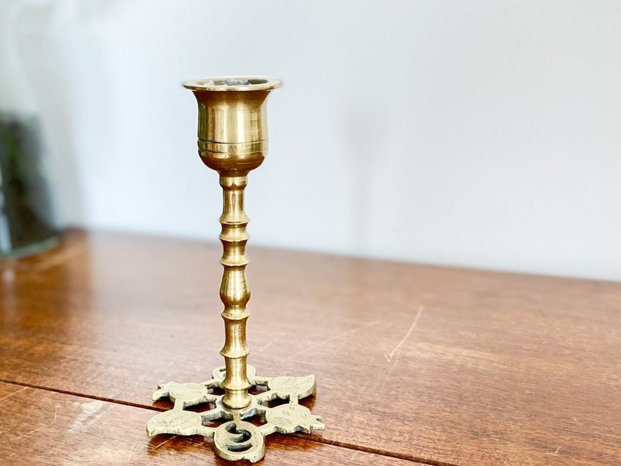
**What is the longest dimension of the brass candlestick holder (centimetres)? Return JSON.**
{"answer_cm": 14.2}

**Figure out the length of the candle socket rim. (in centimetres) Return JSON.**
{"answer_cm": 3.5}

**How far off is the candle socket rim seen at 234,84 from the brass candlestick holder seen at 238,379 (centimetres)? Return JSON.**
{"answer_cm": 11.3}

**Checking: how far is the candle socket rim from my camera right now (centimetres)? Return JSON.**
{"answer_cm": 44.1}

